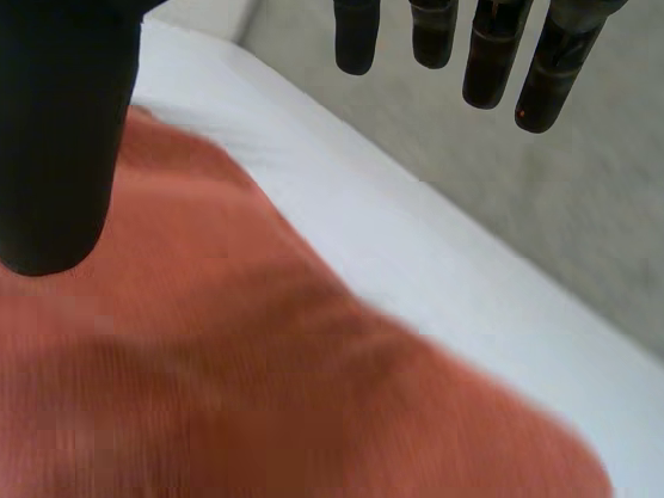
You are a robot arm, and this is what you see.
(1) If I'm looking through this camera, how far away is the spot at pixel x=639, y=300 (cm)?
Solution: 55.5 cm
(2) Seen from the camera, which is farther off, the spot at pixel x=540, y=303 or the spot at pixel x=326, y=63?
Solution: the spot at pixel x=326, y=63
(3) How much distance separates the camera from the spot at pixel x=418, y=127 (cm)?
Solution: 70.1 cm
